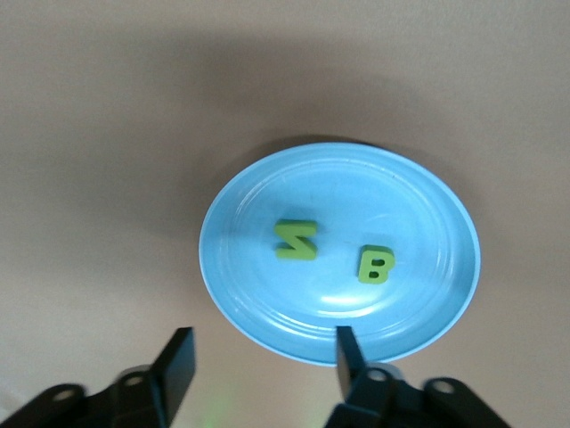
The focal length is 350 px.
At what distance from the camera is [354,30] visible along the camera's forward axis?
19.3cm

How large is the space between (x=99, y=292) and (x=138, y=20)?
0.25 meters

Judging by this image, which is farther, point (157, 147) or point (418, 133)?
point (157, 147)

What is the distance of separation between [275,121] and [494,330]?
0.25 m

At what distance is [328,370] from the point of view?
1.106ft

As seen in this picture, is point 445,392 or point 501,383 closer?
point 445,392

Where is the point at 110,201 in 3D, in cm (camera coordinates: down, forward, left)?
(-1.1, 27.4, 14.1)

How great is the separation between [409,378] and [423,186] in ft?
0.68

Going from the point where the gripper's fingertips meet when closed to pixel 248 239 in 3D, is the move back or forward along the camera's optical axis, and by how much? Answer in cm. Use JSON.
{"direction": "forward", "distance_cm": 10.1}

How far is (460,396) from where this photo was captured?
0.324 feet

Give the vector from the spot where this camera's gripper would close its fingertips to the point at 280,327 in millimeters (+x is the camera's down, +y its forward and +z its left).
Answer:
(38, 137, -5)

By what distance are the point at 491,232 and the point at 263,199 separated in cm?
16.2

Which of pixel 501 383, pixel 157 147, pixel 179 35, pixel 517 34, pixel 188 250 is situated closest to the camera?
pixel 517 34

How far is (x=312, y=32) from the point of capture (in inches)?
7.72

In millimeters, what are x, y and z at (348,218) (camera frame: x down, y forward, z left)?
(2, 248, -44)

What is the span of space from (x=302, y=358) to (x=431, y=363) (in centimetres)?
12.0

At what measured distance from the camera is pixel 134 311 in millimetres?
335

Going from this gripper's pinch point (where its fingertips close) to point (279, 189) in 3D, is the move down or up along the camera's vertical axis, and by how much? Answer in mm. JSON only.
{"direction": "up", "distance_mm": 78}

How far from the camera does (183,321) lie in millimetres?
331

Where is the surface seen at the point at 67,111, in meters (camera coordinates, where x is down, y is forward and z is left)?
(-0.073, 0.241, 0.155)

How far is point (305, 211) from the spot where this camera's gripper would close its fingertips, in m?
0.11

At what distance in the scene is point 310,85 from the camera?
0.21m

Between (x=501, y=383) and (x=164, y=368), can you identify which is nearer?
(x=164, y=368)

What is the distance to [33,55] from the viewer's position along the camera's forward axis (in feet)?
0.74

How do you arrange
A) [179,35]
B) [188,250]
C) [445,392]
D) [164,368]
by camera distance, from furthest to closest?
[188,250] → [179,35] → [164,368] → [445,392]

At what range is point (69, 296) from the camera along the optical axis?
33.8 cm

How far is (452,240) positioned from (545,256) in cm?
7.2
